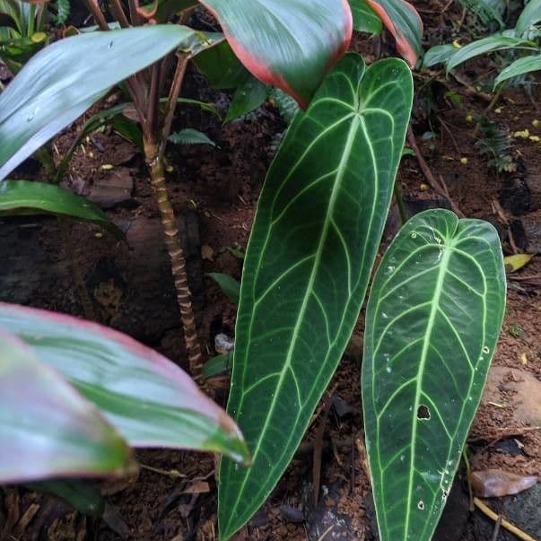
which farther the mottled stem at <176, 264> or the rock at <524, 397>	The rock
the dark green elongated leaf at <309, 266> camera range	68 centimetres
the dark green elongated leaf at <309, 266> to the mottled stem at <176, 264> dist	16 centimetres
